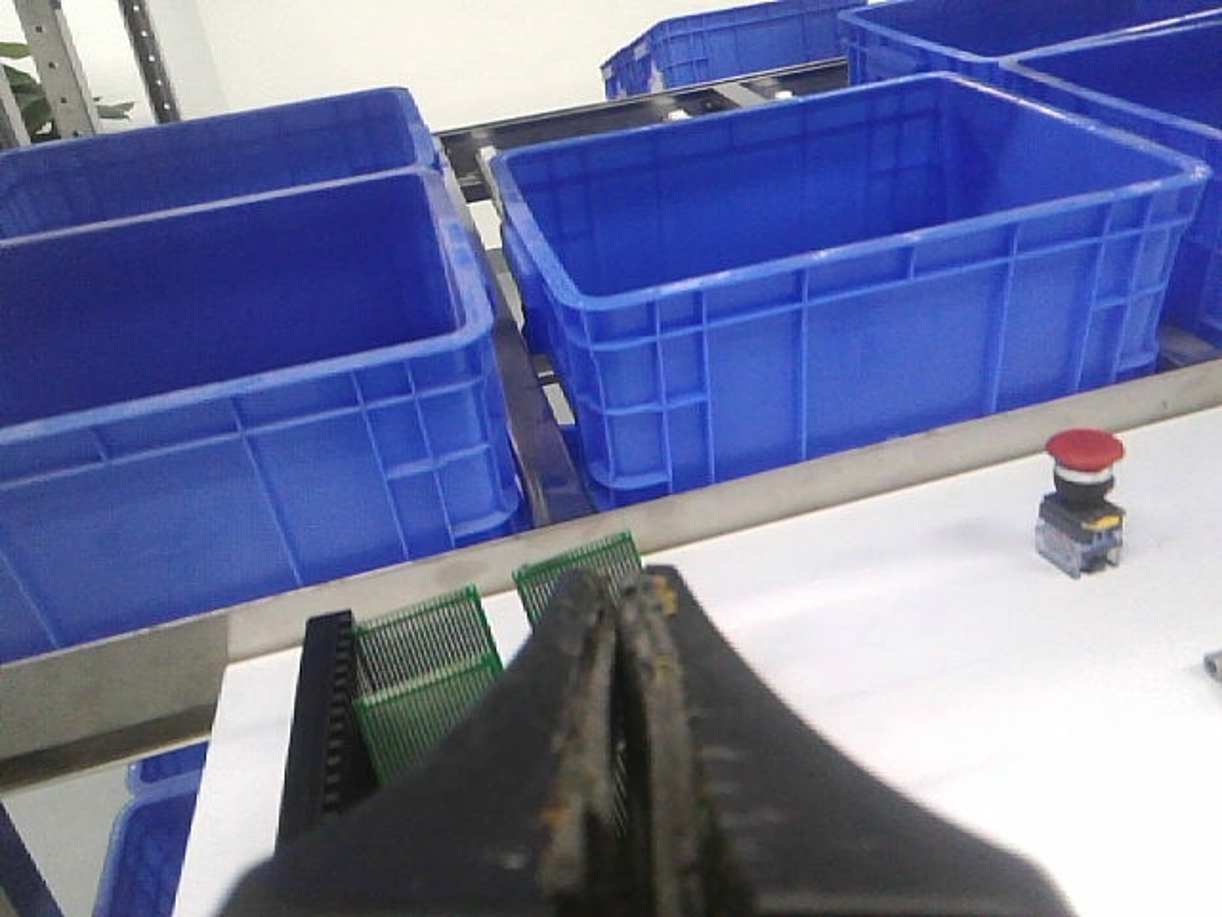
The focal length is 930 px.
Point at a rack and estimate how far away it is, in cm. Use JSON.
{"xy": [329, 726], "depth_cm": 37.0}
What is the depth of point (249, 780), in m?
0.479
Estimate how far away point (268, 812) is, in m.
0.457
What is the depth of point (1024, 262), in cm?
59.0
